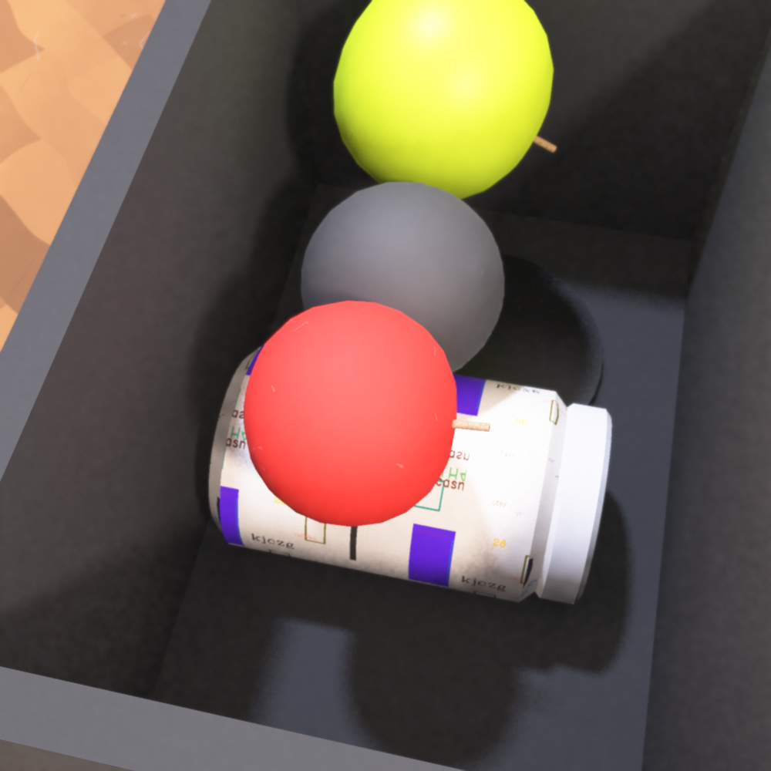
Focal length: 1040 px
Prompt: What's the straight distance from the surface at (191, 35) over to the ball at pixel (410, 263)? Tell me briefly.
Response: My estimate is 92mm.

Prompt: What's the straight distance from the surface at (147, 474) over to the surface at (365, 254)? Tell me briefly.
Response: My estimate is 97mm.

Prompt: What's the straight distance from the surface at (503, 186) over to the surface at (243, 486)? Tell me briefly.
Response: My estimate is 197mm.

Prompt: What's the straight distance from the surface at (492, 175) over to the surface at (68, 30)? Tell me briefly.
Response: My estimate is 315mm.

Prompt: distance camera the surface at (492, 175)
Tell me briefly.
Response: 347mm from the camera.

